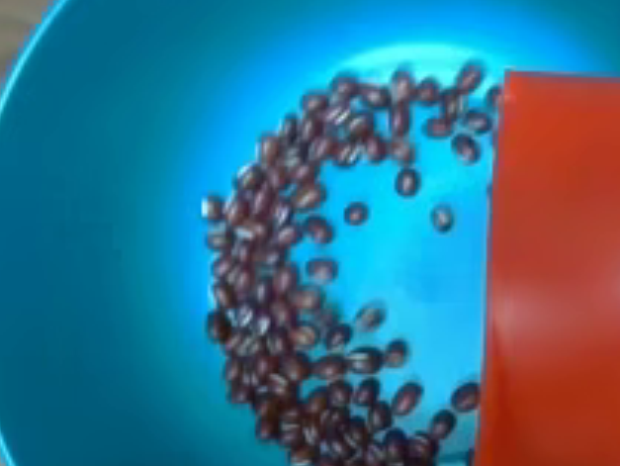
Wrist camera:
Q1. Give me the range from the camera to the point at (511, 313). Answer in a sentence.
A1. The picture puts the point at (511, 313) at a depth of 102 millimeters.

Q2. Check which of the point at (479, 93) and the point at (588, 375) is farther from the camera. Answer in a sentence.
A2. Of the point at (479, 93) and the point at (588, 375), the one sitting further away is the point at (479, 93).

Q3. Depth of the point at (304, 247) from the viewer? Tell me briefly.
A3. The point at (304, 247) sits 253 millimeters from the camera.

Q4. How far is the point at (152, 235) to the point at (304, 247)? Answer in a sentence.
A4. As the crow flies, the point at (152, 235) to the point at (304, 247) is 37 millimeters.

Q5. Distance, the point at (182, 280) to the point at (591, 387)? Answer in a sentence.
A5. The point at (182, 280) and the point at (591, 387) sit about 166 millimeters from each other.

